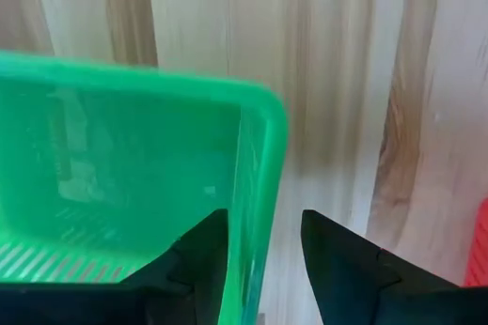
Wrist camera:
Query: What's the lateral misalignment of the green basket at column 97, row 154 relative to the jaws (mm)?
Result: left: 75 millimetres
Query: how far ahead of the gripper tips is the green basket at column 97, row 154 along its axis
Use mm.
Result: 33 millimetres
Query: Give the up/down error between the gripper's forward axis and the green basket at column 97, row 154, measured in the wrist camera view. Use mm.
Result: up: 17 millimetres
